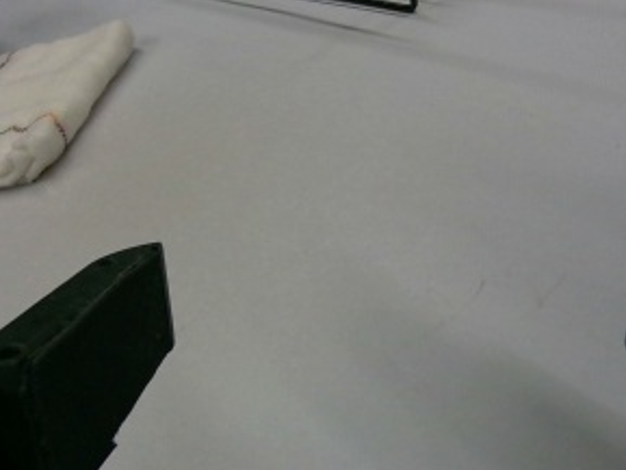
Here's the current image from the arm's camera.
From where the picture was taken, the cloth @ (x=5, y=118) is about 294 millimeters away.
The distance from the camera to the spot at (x=5, y=189) exceeds that to the spot at (x=254, y=438) by 134 millimeters.
Relative to the camera, the spot at (x=330, y=202) sits at a depth of 194 millimeters.
In camera coordinates, the spot at (x=198, y=362) has a depth of 164 millimeters.
